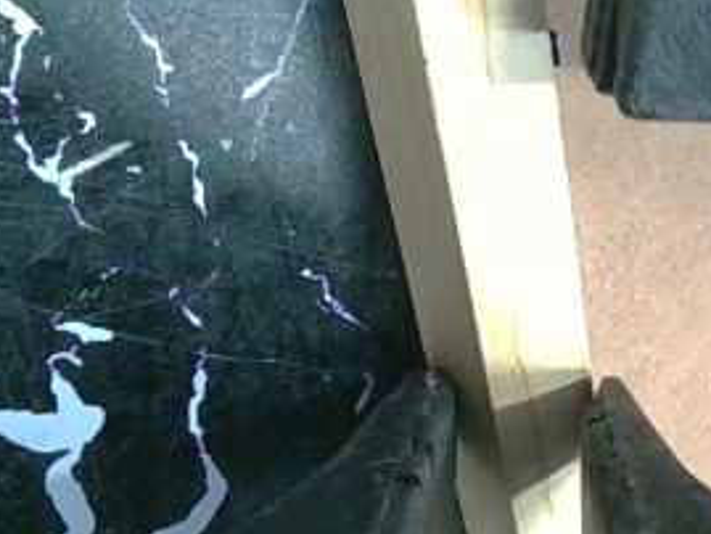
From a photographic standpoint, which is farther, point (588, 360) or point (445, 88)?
point (588, 360)

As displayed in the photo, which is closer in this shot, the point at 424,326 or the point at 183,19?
the point at 183,19

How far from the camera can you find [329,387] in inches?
5.58

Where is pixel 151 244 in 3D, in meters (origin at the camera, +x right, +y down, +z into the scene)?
(-0.020, -0.002, 0.122)

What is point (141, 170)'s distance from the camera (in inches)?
4.63

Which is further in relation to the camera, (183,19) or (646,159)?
(646,159)

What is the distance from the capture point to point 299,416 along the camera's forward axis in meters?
0.14

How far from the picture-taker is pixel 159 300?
0.410 feet

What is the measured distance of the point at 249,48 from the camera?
118 millimetres

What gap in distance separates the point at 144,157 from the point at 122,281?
13 millimetres

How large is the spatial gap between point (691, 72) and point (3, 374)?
2.88 inches

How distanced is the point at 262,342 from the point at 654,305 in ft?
0.19

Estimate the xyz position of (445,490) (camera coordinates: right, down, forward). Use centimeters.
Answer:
(1.0, 2.4, 12.2)

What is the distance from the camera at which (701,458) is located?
179 millimetres

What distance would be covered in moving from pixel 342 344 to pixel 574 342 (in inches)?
1.13

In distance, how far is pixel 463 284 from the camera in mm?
129

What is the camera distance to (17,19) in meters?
0.11

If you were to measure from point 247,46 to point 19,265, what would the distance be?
0.100 ft

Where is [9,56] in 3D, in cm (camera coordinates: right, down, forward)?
(-3.0, -1.9, 10.7)

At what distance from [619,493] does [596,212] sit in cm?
5.3

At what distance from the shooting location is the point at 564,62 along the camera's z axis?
0.13 m
